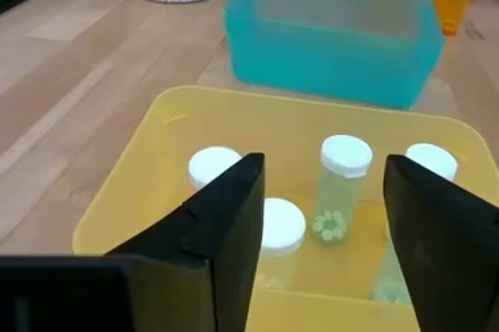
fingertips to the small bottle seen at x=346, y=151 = 0.119 meters
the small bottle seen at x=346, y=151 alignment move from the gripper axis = right: 0.021 meters; down: 0.046 meters
